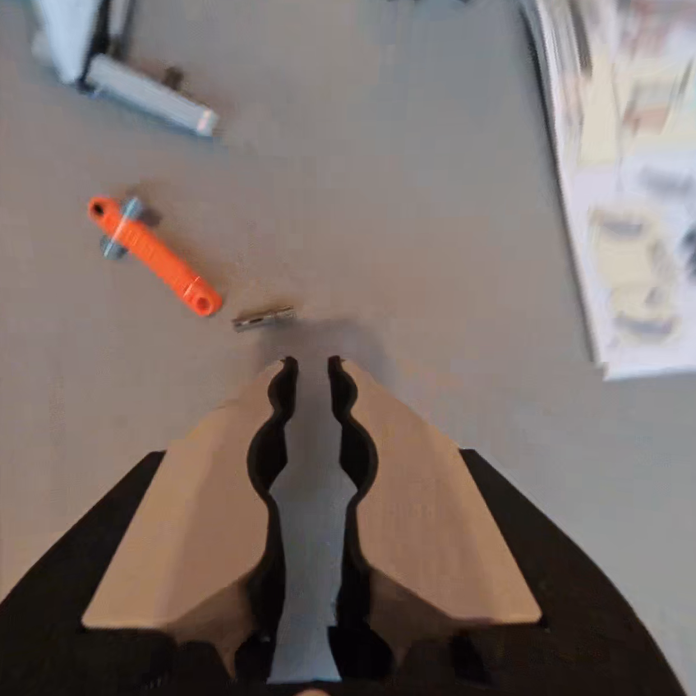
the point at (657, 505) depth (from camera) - 6.7 inches.
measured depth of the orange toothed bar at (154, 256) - 6.3 inches.
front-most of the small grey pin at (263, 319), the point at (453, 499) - The point at (453, 499).
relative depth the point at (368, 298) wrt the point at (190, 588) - 4.6 inches.
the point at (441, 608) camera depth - 2.4 inches.
